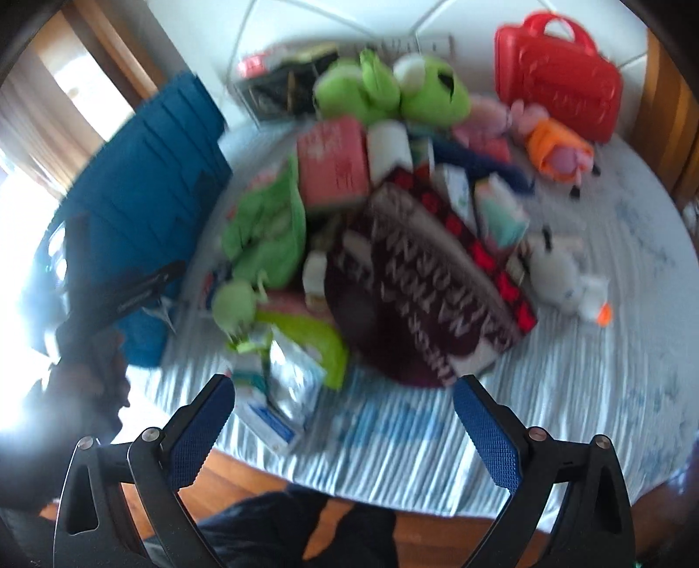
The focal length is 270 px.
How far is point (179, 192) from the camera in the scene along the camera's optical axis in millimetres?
383

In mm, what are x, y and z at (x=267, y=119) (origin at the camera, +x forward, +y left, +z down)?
(589, 212, -480)

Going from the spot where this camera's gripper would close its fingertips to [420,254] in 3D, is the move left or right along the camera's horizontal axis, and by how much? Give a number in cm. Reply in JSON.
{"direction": "right", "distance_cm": 6.3}

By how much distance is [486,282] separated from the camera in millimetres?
214

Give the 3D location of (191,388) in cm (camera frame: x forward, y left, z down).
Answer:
(35.1, 24.1, 14.3)

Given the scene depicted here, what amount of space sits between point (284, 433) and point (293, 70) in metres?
0.705

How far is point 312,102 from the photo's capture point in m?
0.532

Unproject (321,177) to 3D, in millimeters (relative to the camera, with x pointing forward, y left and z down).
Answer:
(277, 27, -132)

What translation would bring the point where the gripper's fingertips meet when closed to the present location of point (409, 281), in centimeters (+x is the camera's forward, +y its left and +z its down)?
(10.2, -5.4, -5.0)

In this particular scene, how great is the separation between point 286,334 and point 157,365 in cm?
30.7

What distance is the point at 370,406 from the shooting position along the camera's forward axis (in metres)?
0.276

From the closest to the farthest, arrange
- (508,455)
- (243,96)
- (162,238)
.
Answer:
1. (508,455)
2. (162,238)
3. (243,96)

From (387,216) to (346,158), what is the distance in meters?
0.093

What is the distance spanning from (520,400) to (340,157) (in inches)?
12.85

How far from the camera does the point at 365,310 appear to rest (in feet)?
0.839

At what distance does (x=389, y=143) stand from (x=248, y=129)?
70.2cm

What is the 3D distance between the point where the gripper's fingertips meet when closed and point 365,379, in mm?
173

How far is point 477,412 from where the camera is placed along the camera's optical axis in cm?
8.7

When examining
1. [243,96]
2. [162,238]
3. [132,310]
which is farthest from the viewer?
[243,96]

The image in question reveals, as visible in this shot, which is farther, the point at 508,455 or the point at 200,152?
the point at 200,152

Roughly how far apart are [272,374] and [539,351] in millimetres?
305

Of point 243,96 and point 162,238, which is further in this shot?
point 243,96

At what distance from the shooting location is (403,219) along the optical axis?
0.738 feet

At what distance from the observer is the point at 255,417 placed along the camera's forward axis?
28.5cm

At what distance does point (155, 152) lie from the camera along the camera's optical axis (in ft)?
1.022

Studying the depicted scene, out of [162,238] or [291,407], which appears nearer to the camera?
[291,407]

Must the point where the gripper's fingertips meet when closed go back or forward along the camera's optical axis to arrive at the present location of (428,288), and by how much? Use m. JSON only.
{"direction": "forward", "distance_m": 0.096}
